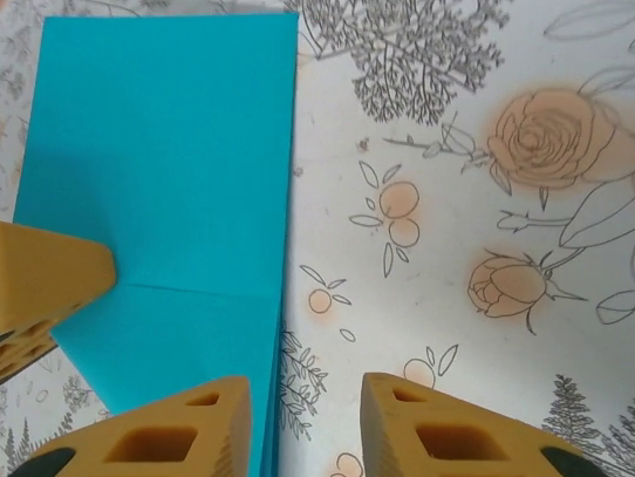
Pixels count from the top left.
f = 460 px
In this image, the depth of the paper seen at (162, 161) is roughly seventeen centimetres.
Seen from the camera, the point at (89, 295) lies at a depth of fifteen centimetres.
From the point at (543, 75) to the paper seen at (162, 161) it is twelve centimetres.
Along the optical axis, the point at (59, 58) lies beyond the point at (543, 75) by six centimetres.
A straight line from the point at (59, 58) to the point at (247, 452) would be seventeen centimetres long.
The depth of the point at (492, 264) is thirteen centimetres.
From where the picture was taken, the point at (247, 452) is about nine centimetres away.
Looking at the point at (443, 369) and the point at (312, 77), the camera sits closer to the point at (443, 369).
